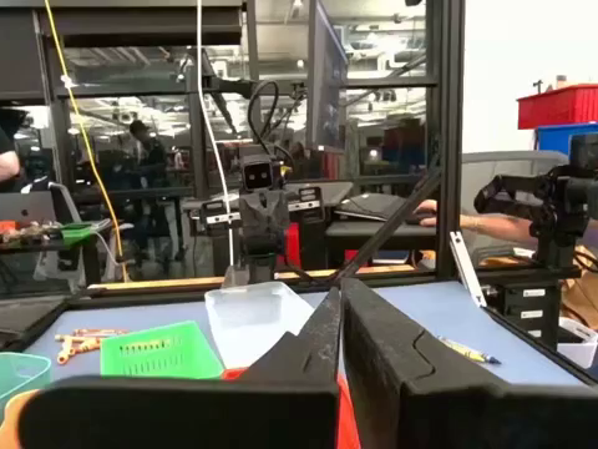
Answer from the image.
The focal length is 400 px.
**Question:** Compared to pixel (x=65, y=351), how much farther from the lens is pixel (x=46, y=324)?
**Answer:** Approximately 8.6 cm.

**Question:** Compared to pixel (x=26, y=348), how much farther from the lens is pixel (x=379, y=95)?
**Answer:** Approximately 316.2 cm.

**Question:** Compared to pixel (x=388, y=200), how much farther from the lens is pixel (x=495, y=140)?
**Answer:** Approximately 189.7 cm.

